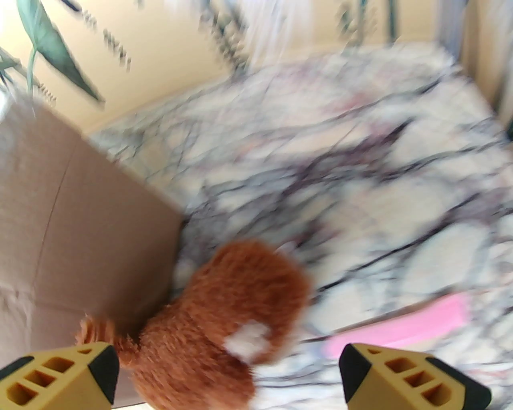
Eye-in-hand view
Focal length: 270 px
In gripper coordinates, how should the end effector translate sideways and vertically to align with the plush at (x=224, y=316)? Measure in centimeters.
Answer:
0.6 centimetres to the left, 5.6 centimetres down.
